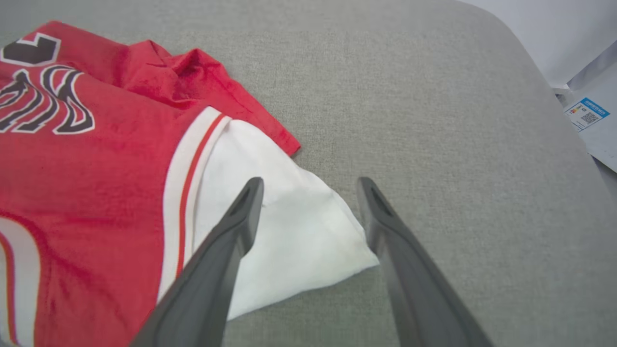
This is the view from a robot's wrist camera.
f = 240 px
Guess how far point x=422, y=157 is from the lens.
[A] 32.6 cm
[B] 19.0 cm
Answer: [B] 19.0 cm
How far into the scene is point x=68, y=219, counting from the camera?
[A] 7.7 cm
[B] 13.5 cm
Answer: [B] 13.5 cm
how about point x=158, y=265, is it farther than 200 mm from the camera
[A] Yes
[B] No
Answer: [B] No
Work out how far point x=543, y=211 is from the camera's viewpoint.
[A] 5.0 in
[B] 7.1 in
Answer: [B] 7.1 in
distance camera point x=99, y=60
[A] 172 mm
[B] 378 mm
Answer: [A] 172 mm
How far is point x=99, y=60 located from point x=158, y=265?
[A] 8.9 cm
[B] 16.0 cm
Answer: [B] 16.0 cm
